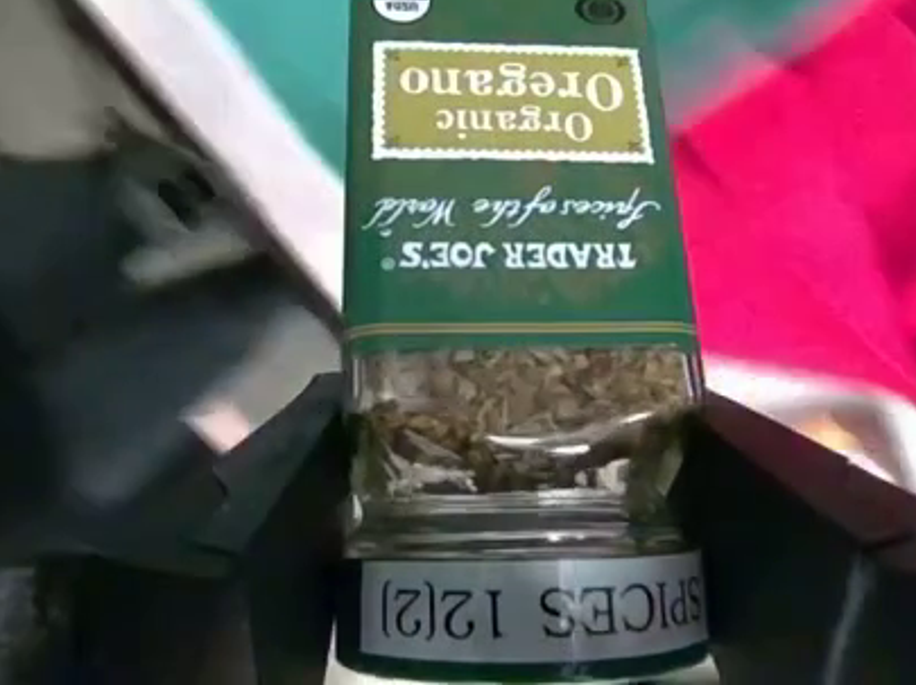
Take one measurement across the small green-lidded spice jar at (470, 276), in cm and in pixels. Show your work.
Real size ≈ 4.0 cm
Edge pixels: (347, 276), (686, 276)
Size in pixels = 686 - 347 = 339 px
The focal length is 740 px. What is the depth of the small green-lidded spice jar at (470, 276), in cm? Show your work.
Distance = focal length · real size / size in pixels = 740 · 4.0 / 339 = 8.7 cm
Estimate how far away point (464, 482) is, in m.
0.078
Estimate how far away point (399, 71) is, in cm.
9.5
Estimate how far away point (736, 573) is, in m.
0.080
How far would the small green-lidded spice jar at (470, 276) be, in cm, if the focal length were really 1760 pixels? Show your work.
Distance = focal length · real size / size in pixels = 1760 · 4.0 / 339 = 20.8 cm
